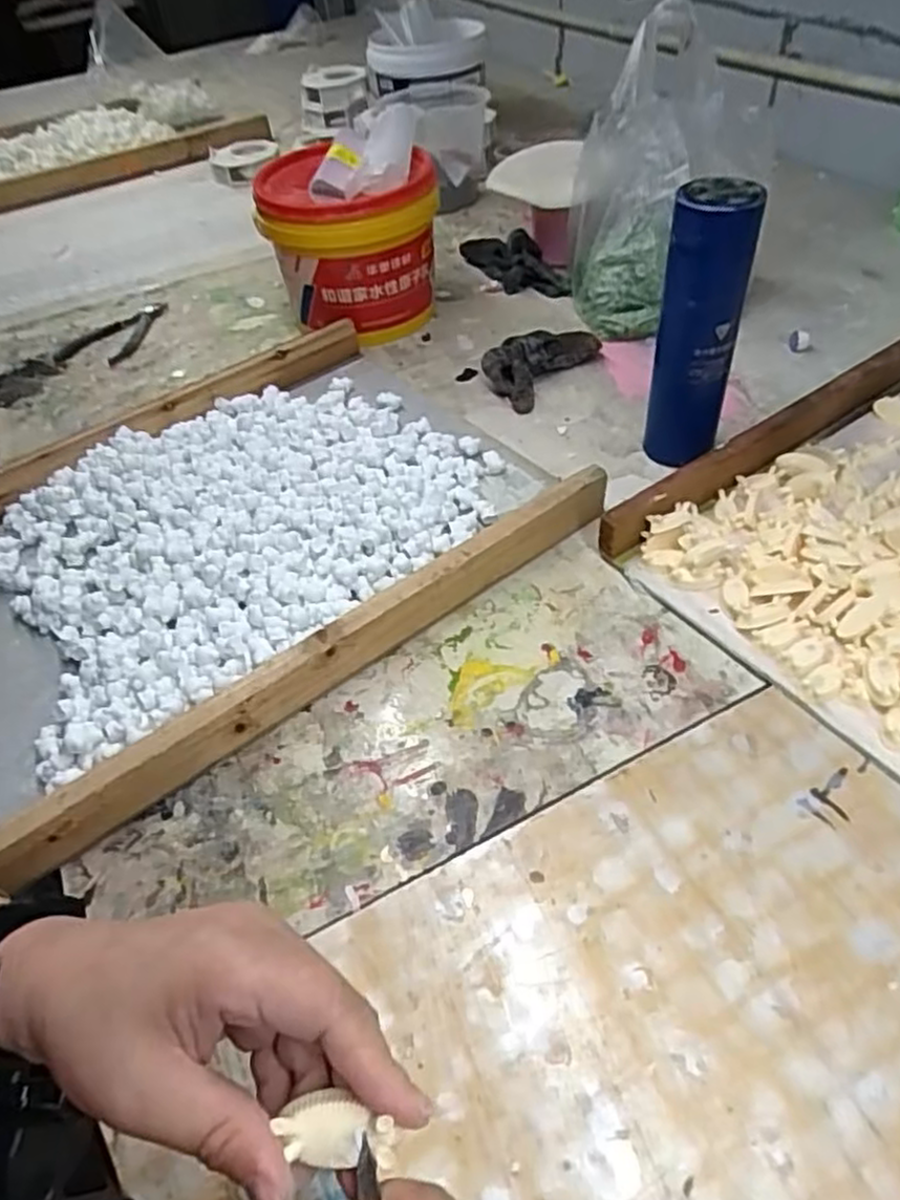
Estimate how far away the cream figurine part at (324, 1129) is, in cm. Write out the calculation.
Endpoints: (271, 1129), (394, 1129)
Actual span ≈ 3.8 cm
Span in pixels = 394 − 271 = 123 px
Focal length ≈ 740 px
Distance = focal length × actual span / span in pixels = 740 × 3.8 / 123 = 22.9 cm
